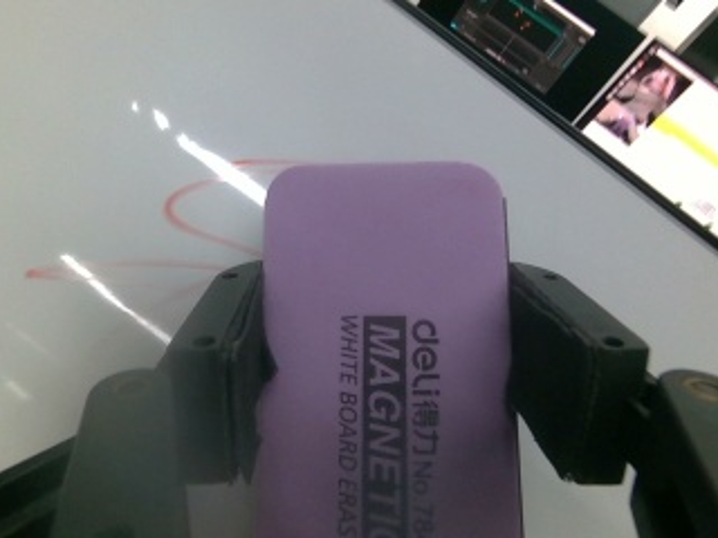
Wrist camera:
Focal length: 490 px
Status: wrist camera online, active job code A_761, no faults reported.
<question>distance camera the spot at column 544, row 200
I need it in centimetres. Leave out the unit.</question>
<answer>13.4</answer>
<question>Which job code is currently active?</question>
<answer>The active job code is A_761.</answer>
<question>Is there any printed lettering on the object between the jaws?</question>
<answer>Yes, there is.</answer>
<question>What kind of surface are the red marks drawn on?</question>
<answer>A glossy white surface, like a whiteboard</answer>
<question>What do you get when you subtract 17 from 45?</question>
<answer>28</answer>
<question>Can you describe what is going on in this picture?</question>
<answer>A black gripper is holding a purple deli magnetic whiteboard eraser in front of a glossy white surface. There are red curved marks on the surface to the left. Lit screens are visible in the upper right corner.</answer>
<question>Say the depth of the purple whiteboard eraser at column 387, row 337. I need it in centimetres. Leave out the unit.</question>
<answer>8.7</answer>
